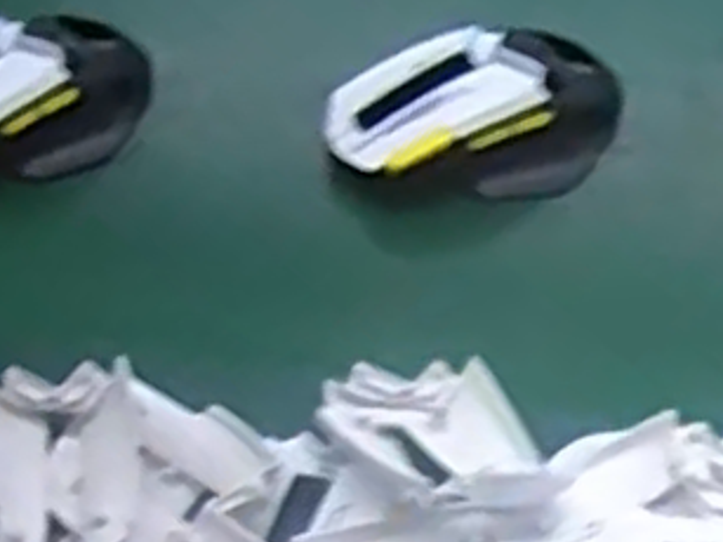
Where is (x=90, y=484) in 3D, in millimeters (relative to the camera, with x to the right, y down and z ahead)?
(-90, 71, 495)

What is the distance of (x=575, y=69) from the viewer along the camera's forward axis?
0.614 metres

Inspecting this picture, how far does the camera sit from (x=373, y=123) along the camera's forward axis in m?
0.599

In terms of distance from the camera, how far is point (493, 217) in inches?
24.49

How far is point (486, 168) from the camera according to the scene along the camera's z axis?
1.980 feet

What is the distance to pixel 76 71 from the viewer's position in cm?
60.2

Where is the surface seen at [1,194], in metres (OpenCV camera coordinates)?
(-0.150, -0.032, 0.616)

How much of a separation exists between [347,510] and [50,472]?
0.102 meters

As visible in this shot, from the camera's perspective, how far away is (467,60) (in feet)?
1.972

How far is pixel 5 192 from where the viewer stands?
61.3 cm

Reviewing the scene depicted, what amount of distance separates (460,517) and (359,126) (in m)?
0.187

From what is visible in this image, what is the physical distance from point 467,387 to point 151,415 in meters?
0.112

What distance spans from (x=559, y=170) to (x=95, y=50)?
0.194 meters

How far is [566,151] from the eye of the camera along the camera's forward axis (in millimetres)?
608

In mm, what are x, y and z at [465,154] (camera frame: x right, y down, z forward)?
(39, -45, 594)

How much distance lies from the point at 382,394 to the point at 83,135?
171mm

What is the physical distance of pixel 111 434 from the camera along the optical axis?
498mm
